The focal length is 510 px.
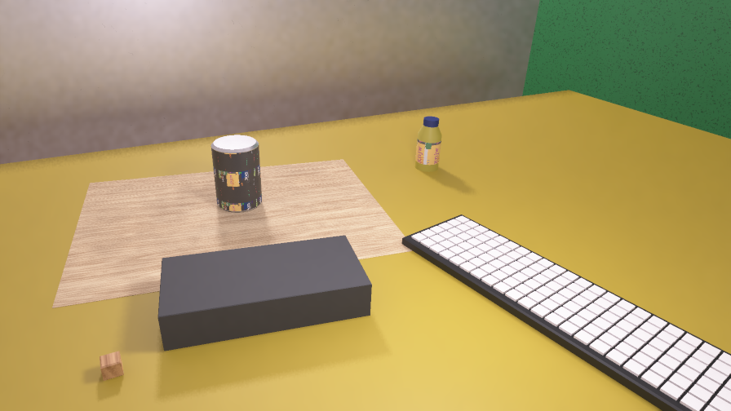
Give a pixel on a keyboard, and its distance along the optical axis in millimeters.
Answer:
(582,317), 600 millimeters

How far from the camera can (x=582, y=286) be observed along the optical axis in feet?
2.153

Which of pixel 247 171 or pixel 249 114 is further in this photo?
pixel 249 114

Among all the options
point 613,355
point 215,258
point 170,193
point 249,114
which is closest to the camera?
point 613,355

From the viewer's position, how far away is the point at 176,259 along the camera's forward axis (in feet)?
2.031

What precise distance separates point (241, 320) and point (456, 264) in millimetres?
296

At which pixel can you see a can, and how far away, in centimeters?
(237, 173), 79.4 centimeters

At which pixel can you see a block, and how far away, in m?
(111, 365), 0.503 m

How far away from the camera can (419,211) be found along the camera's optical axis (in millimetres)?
860

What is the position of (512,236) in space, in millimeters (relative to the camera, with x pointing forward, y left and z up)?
(799, -231, -48)

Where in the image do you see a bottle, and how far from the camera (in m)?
(428, 145), 0.989 m

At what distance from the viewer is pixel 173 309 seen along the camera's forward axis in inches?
21.11

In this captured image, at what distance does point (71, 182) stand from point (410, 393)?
733 mm

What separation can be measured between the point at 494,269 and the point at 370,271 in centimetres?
16.7

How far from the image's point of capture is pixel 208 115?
1.328 meters

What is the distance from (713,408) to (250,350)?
1.527ft

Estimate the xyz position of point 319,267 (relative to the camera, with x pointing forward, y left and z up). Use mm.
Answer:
(617, 56, -75)

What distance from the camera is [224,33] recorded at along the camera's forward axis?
4.143ft

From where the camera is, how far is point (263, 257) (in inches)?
24.85

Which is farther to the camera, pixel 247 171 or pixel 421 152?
pixel 421 152

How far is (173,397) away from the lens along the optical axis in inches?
19.41
